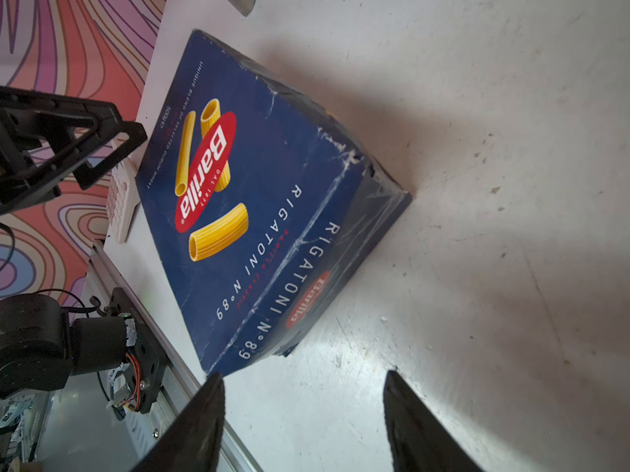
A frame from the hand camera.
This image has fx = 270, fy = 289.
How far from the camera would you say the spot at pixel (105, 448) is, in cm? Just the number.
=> 35.5
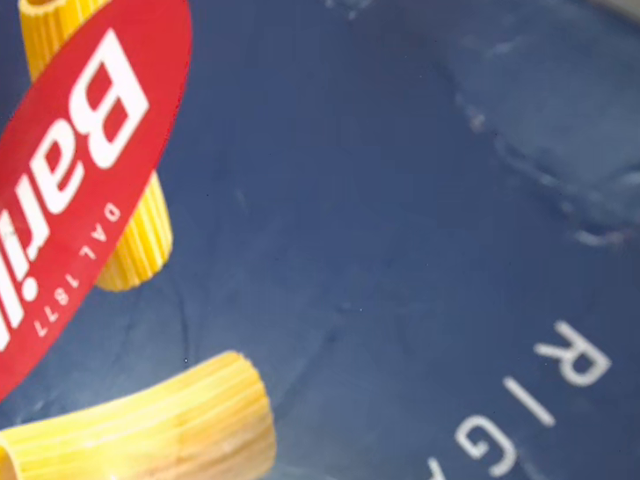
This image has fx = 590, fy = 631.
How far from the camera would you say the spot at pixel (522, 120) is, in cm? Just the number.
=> 6.8
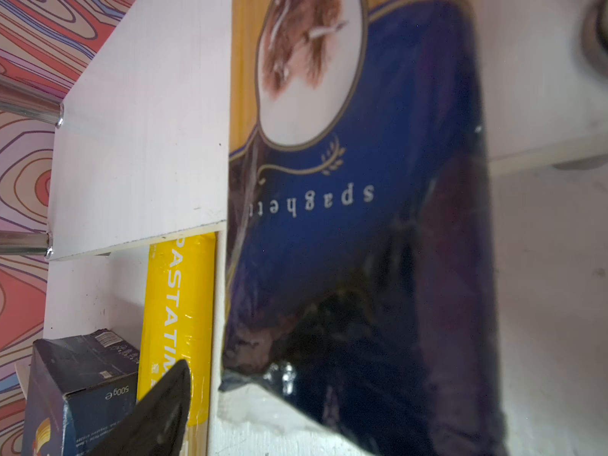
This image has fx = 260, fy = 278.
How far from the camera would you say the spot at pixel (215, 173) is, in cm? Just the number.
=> 13.1
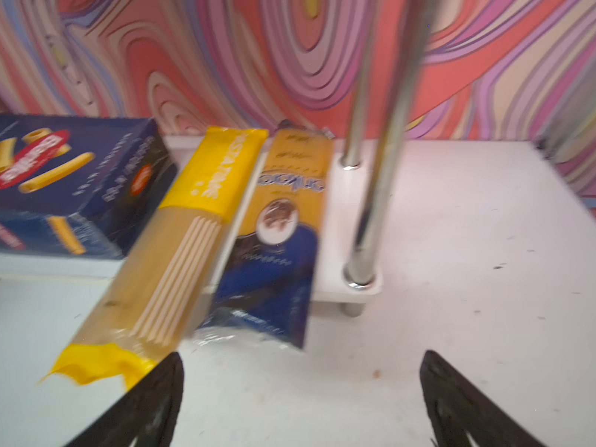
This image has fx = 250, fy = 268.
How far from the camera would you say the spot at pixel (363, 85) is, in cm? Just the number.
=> 26.1
